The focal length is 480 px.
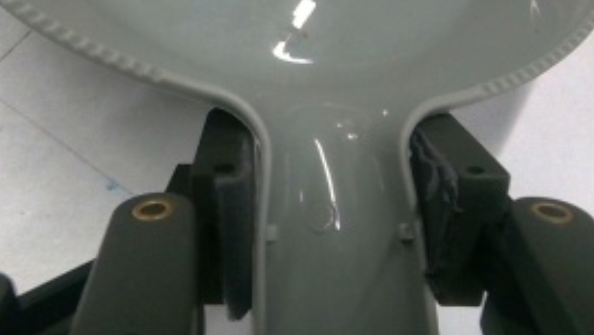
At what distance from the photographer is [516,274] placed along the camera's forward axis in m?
0.074

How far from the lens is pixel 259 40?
0.125m

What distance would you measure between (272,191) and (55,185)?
0.059m

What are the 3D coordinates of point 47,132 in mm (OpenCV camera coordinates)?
(-64, -9, 121)

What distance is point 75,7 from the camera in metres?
0.104

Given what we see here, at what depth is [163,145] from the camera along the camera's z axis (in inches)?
4.96

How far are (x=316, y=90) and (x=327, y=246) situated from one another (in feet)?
0.131

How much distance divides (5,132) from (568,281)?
0.126 m

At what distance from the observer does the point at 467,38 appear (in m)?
0.127

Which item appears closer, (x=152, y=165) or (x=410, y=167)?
(x=410, y=167)

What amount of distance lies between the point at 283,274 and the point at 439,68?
0.065 m

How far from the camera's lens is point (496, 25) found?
12.7cm

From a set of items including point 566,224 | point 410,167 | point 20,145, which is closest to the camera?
point 566,224

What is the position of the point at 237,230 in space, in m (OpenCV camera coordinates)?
(-0.010, 0.011, 0.084)

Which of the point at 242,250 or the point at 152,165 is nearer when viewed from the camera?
the point at 242,250

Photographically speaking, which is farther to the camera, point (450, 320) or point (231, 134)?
point (450, 320)

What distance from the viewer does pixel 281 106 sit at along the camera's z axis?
0.107 m

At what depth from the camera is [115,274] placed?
0.211 feet

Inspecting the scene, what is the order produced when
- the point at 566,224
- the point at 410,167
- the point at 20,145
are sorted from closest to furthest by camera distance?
the point at 566,224
the point at 410,167
the point at 20,145

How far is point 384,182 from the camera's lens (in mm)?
98

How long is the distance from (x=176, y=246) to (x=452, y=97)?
0.217 feet

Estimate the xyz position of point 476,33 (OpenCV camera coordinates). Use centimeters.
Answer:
(4.7, -3.5, 12.7)

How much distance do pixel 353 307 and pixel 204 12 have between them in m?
0.083
